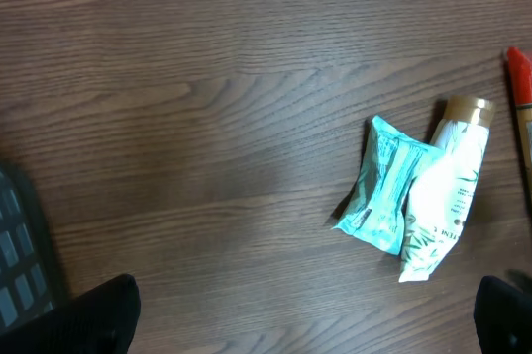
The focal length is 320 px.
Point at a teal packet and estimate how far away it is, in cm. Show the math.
Pixel: (398, 156)
Opposite edges: (362, 239), (408, 136)
Size in pixels = √((408 − 362)² + (239 − 136)²) = 113 px
True size ≈ 11.7 cm
Depth = focal length × true size / size in pixels = 320 × 11.7 / 113 = 33.1 cm
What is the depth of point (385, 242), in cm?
34.1
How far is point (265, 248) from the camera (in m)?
0.35
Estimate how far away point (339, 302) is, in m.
0.38
